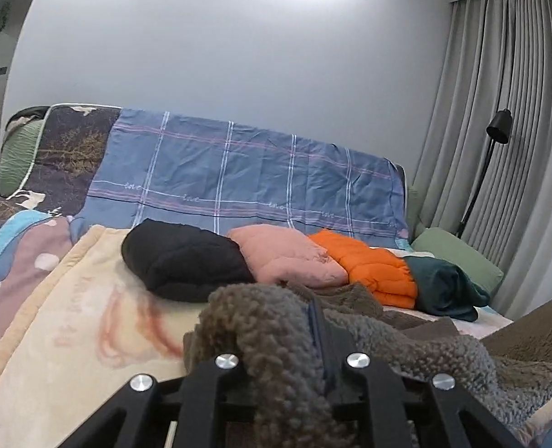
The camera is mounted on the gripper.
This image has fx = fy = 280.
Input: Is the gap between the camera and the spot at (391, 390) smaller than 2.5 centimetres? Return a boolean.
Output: false
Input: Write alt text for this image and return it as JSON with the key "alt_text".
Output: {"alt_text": "Gripper lifting a fleecy grey-brown cloth above a bed with colourful puffy bundles, near grey curtains and a black lamp"}
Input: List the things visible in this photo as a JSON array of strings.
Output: ["black gripper", "fuzzy grey-brown fabric", "blue plaid cloth", "black puffy bundle", "pink puffy bundle", "orange puffy bundle", "dark green bundle", "green pillow", "cream bedding", "patterned fabrics", "black lamp", "grey curtains", "plain wall"]
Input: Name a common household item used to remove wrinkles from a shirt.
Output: A clothes iron
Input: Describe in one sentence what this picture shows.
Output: A black gripper holds a fuzzy grey-brown fabric over a bed scattered with puffy bundles in black, pink, orange and dark green, with a blue plaid cloth draped behind them.
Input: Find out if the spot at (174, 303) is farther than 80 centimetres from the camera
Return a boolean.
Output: false
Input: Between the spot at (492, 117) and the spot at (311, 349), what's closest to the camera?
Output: the spot at (311, 349)
